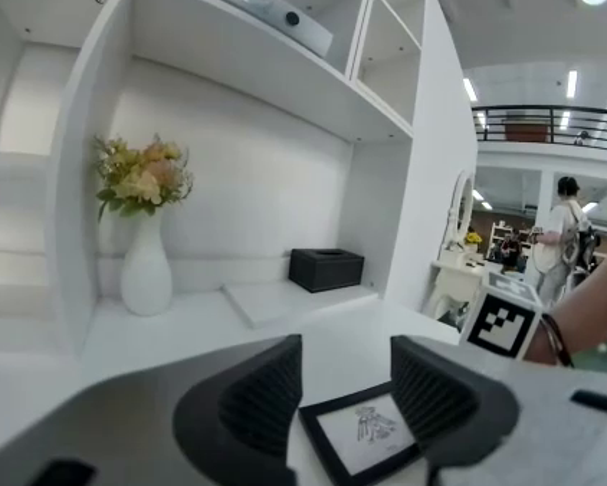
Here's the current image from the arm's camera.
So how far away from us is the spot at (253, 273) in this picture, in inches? 23.9 in
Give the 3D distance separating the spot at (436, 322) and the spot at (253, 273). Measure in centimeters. 50.8 cm
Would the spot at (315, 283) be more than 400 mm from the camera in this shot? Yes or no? yes
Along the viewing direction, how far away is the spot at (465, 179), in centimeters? 141.0 cm
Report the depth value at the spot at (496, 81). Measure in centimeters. 268.6 cm
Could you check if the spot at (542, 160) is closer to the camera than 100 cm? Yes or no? no
